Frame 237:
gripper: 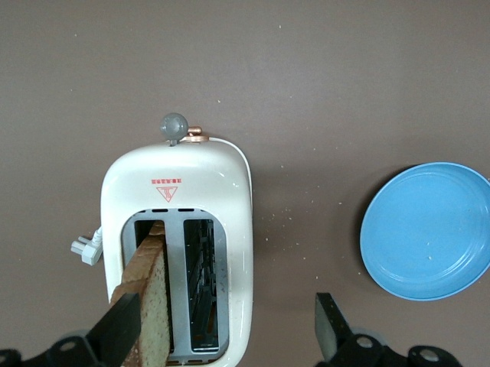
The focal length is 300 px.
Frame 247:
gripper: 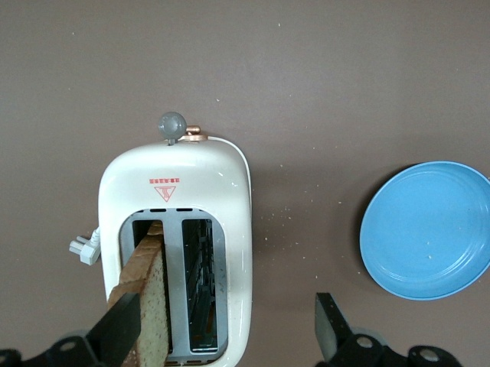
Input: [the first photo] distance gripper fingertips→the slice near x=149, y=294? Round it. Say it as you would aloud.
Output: Eight centimetres
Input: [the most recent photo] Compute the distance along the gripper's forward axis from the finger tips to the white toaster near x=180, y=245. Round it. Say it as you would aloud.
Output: Nine centimetres
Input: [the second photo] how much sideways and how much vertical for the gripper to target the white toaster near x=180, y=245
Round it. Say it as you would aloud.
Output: Left: five centimetres; up: zero centimetres
